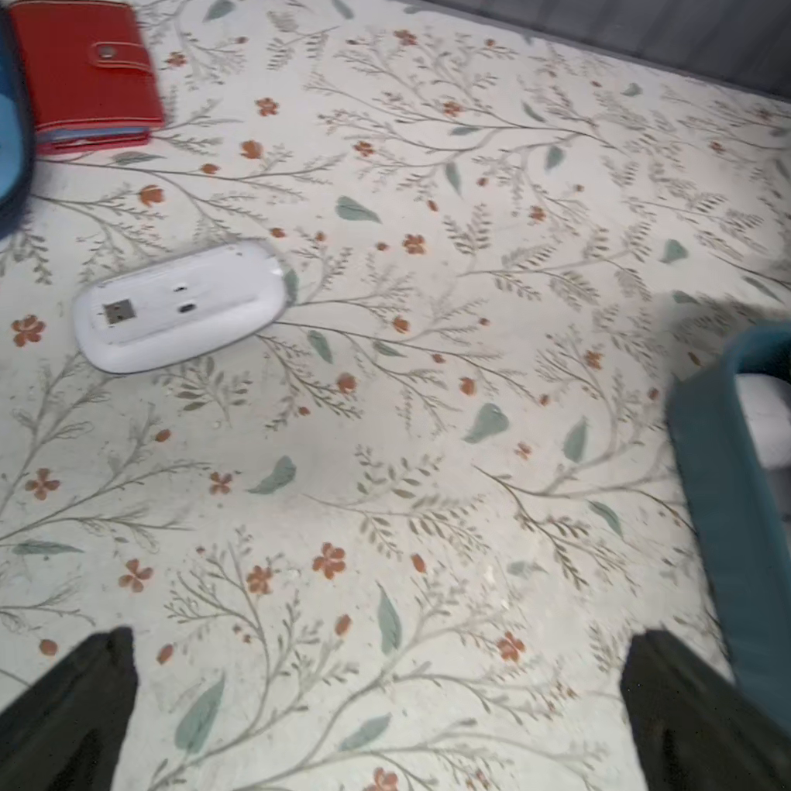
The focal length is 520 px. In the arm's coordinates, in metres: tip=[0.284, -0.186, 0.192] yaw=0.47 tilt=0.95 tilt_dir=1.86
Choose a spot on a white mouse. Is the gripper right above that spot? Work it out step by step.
White mouse: pixel (194, 303)
Where the gripper would land: (285, 643)
Offset right in the picture: about -0.062 m
Offset up in the picture: about 0.152 m
Picture right, in the arm's axes = (cos(yaw), sin(yaw)) = (cos(0.47), sin(0.47)) = (0.892, 0.453)
Picture up, in the arm's axes = (-sin(yaw), cos(yaw)) = (-0.453, 0.892)
Move = offset right * picture right + offset up * picture up = -0.062 * (0.892, 0.453) + 0.152 * (-0.453, 0.892) = (-0.124, 0.107) m
Goal = tip + move = (0.284, -0.186) + (-0.124, 0.107) = (0.160, -0.079) m
Distance to move = sqrt((-0.124)^2 + 0.107^2) = 0.164 m
Lined up (within 0.02 m)? 0.164 >= 0.02, so no
